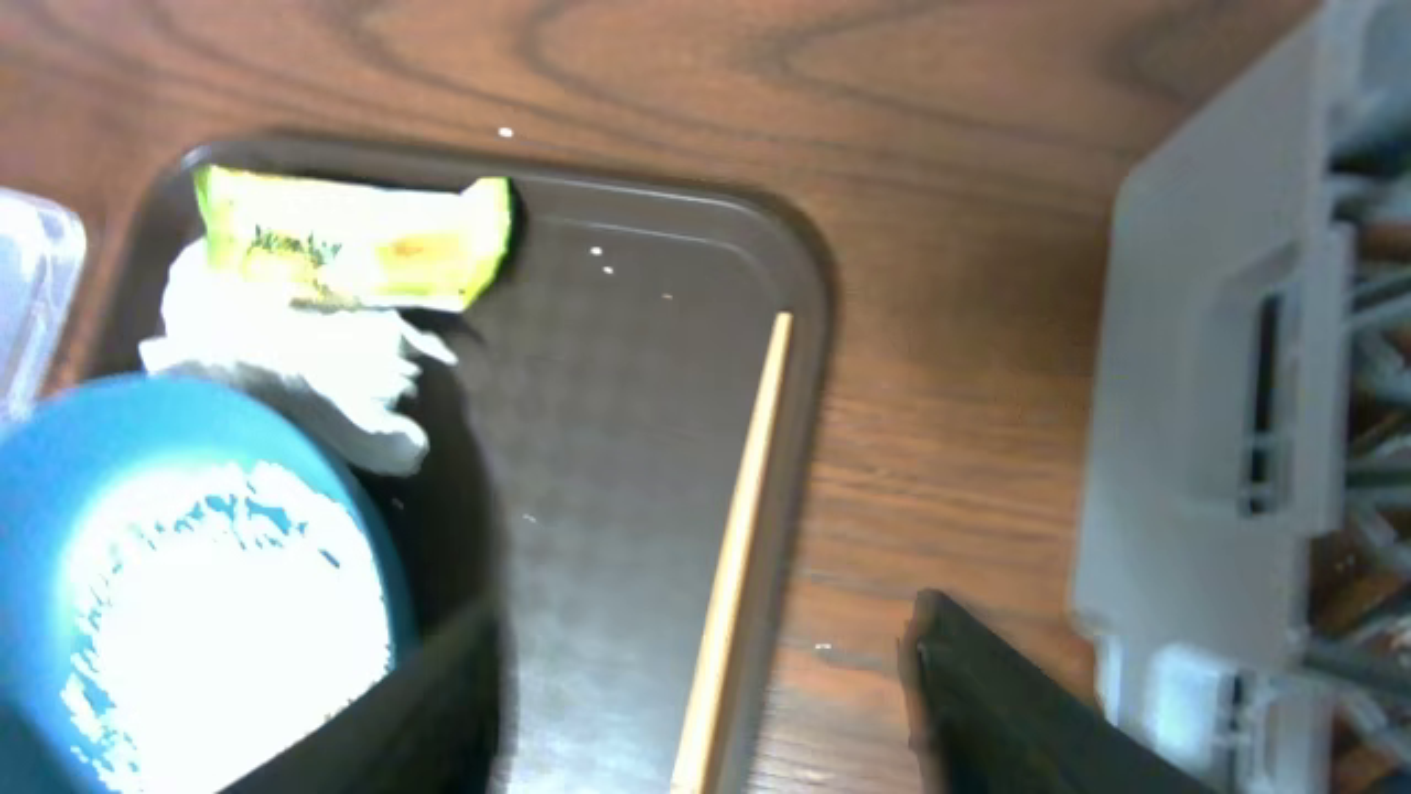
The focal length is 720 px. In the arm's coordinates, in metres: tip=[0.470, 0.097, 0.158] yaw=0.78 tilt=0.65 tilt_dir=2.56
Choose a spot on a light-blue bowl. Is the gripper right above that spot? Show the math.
Light-blue bowl: pixel (135, 426)
Where the gripper would land: (772, 585)
Error right in the image ≈ -0.240 m
Error up in the image ≈ 0.055 m
Image right, in the arm's axes = (cos(yaw), sin(yaw)) = (cos(0.78), sin(0.78)) = (0.711, 0.703)
Image up, in the arm's axes = (-sin(yaw), cos(yaw)) = (-0.703, 0.711)
Move = error right * image right + error up * image up = -0.240 * (0.711, 0.703) + 0.055 * (-0.703, 0.711) = (-0.209, -0.130) m
New position = tip + move = (0.470, 0.097) + (-0.209, -0.130) = (0.261, -0.033) m
Length of the move = sqrt((-0.209)^2 + (-0.130)^2) = 0.246 m
Lined up (within 0.02 m)? 0.246 >= 0.02, so no
